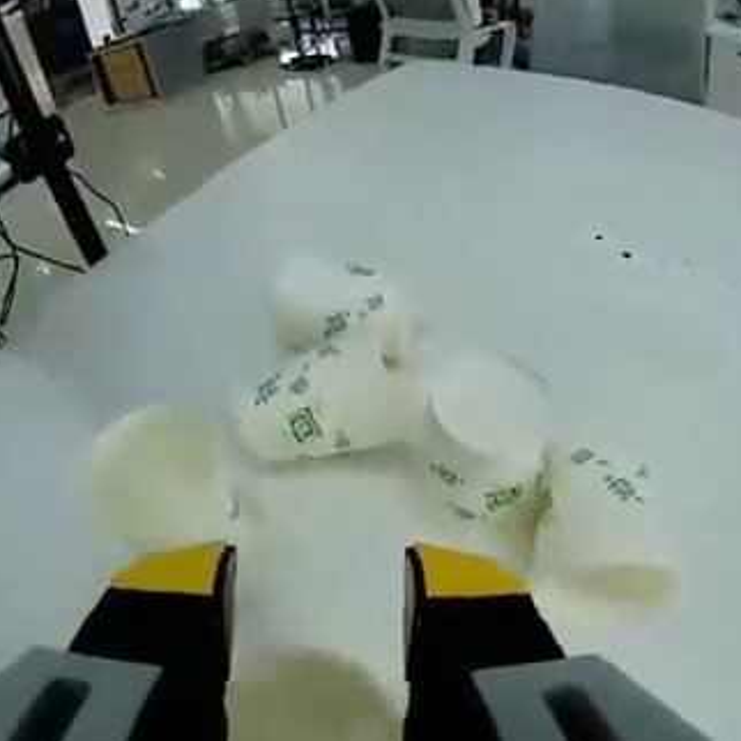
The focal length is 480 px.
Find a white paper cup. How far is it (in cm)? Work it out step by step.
Pixel: (337, 401)
Edges: (315, 347), (336, 453)
Span in the image = sqrt((336 - 315)^2 + (453 - 347)^2) = 108 px
Real span ≈ 5.9 cm
Distance from the camera = focal length * real span / span in the image = 480 * 5.9 / 108 = 26.2 cm
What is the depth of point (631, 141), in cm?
54.1
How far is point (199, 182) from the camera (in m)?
2.452
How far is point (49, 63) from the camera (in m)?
5.031
